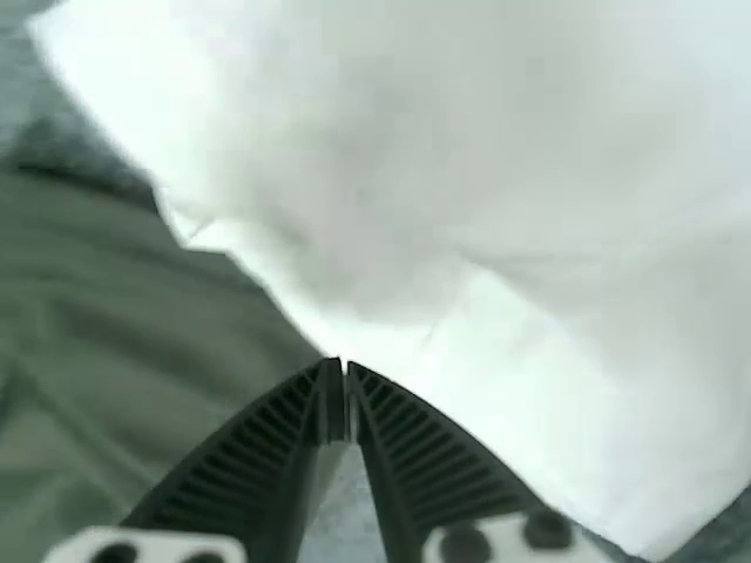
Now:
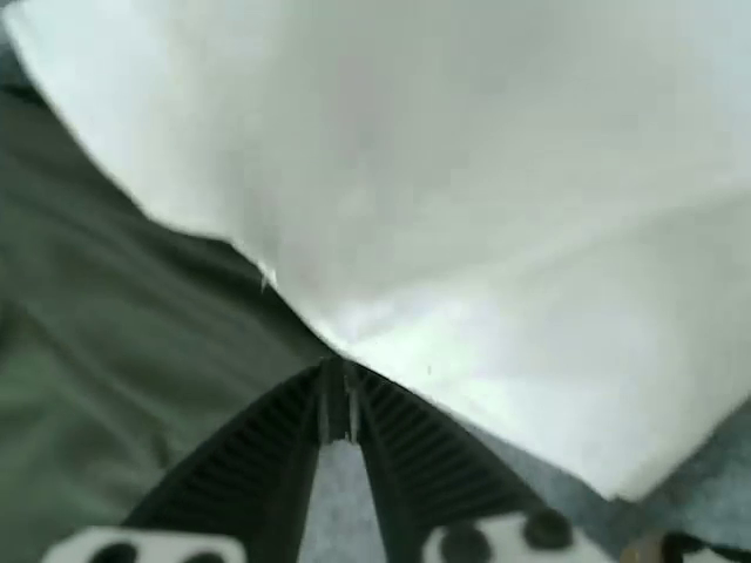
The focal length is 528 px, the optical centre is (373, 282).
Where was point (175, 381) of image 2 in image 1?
[171, 448]
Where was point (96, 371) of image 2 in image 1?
[95, 437]
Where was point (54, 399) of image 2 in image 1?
[54, 464]
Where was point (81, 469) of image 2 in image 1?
hidden
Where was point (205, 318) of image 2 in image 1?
[202, 384]
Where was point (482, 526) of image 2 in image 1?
on the gripper
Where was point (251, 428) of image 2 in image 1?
on the gripper
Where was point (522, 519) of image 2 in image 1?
on the gripper
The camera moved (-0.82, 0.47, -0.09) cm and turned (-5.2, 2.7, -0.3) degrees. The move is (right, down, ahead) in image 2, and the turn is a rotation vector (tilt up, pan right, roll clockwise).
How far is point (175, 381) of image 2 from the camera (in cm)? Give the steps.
In image 1: (171, 448)
Lens distortion: small
With the camera's turn undone = (171, 448) rotated by (5.2, -2.7, 0.3) degrees = (146, 398)
Parallax in x = 146 − 175 = -29 px
Pixels from centre = 146 − 373 = -227 px
Depth = (focal length × move right − pixels from centre × move ahead) / parallax = (528 × (-0.82) − (-227) × (-0.09)) / (-29) = (-432.96 − 20.43) / (-29) = -453.39 / (-29) = 15.6 cm
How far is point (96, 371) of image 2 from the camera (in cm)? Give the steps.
In image 1: (95, 437)
Lens distortion: small
With the camera's turn undone = (95, 437) rotated by (5.2, -2.7, 0.3) degrees = (68, 388)
Parallax in x = 68 − 96 = -28 px
Pixels from centre = 68 − 373 = -305 px
Depth = (focal length × move right − pixels from centre × move ahead) / parallax = (528 × (-0.82) − (-305) × (-0.09)) / (-28) = (-432.96 − 27.45) / (-28) = -460.41 / (-28) = 16.4 cm
